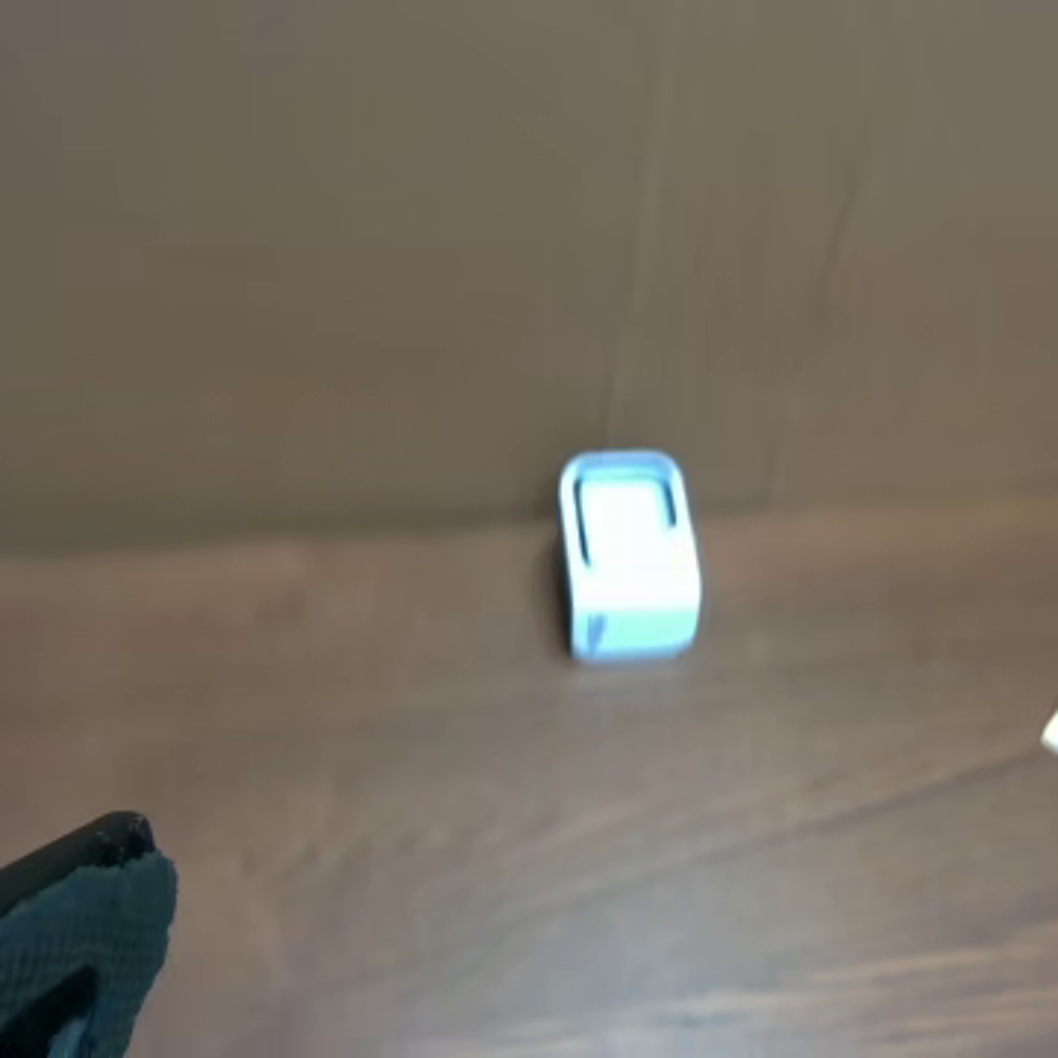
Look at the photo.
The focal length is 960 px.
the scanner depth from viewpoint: 66.2 centimeters
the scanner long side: 15.2 centimeters
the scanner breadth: 9.5 centimeters
